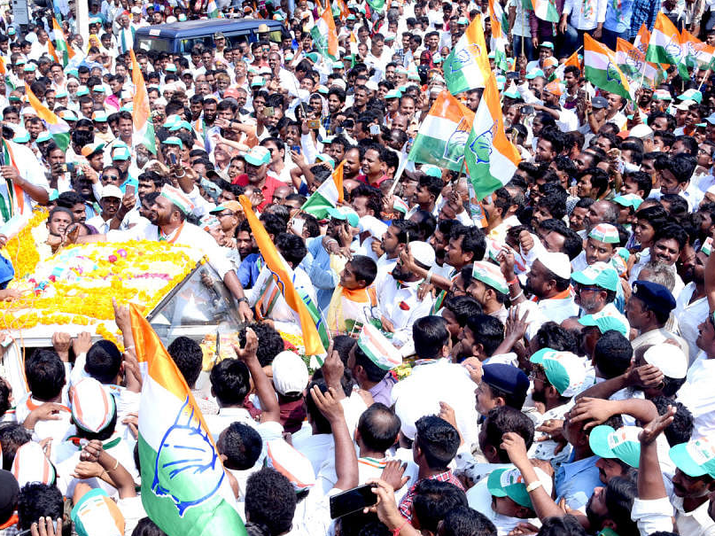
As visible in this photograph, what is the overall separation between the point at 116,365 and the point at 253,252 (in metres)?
2.01

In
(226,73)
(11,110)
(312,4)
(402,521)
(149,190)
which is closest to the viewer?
(402,521)

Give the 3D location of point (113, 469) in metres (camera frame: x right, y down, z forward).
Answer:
(-1.01, 0.84, 3.41)

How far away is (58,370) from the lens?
4.26 m

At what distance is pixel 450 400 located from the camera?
4170 mm

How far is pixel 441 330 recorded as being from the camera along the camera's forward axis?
453 centimetres

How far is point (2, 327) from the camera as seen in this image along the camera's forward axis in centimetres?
513

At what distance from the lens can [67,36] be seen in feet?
63.2

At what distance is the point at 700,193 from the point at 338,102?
5779 millimetres

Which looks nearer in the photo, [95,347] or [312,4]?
[95,347]

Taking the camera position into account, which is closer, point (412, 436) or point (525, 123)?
point (412, 436)

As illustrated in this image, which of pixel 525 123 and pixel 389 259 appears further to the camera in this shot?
pixel 525 123

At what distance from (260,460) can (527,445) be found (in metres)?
1.22

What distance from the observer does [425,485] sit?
3.29 metres

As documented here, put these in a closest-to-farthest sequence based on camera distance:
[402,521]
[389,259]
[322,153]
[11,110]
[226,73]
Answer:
[402,521]
[389,259]
[322,153]
[11,110]
[226,73]

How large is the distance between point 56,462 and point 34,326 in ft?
4.79

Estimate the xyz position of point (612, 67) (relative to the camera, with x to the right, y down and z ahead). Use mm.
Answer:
(3064, -2405, 10191)

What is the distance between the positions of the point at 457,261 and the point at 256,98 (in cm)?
609

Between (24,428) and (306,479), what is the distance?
1.54 m

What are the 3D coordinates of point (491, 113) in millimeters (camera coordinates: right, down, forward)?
(1067, -1231, 6731)

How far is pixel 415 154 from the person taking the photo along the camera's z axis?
7.55 m

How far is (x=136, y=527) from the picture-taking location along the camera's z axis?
3017 millimetres

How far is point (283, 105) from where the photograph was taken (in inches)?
481
